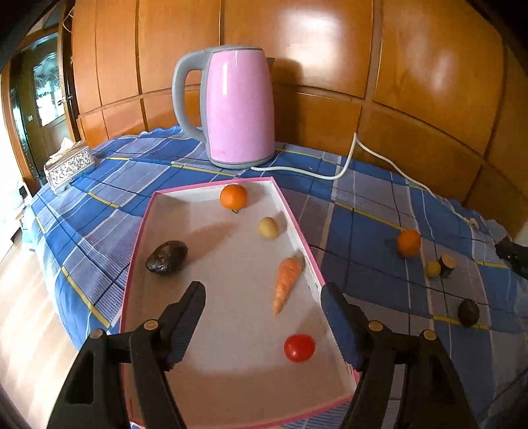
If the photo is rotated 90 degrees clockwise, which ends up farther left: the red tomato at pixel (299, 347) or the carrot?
the red tomato
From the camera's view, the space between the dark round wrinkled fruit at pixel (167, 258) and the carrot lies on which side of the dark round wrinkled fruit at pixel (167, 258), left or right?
right
